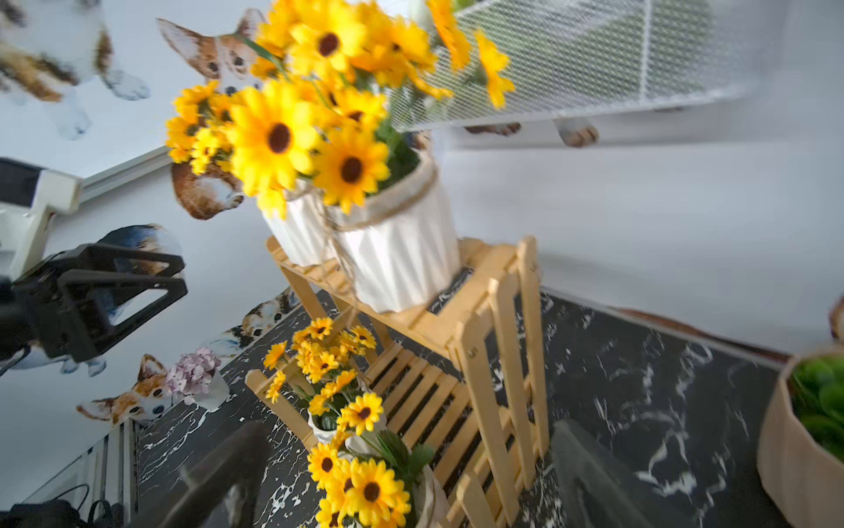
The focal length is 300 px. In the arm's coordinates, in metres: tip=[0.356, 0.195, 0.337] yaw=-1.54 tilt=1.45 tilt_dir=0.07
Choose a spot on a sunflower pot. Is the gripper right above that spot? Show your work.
Sunflower pot: at (397, 235)
Going straight down, the gripper lands: below the picture
Offset right in the picture: about -0.007 m
Offset up in the picture: about 0.112 m
Picture right, in the arm's axes = (cos(yaw), sin(yaw)) = (cos(-1.54), sin(-1.54)) = (0.031, -1.000)
Picture up, in the arm's axes = (-sin(yaw), cos(yaw)) = (1.000, 0.031)
Move = offset right * picture right + offset up * picture up = -0.007 * (0.031, -1.000) + 0.112 * (1.000, 0.031) = (0.112, 0.010) m
Goal = tip + move = (0.356, 0.195) + (0.112, 0.010) = (0.468, 0.205) m
Distance to move = sqrt(0.112^2 + 0.010^2) = 0.112 m
Lined up (within 0.02 m)? 0.112 >= 0.02, so no
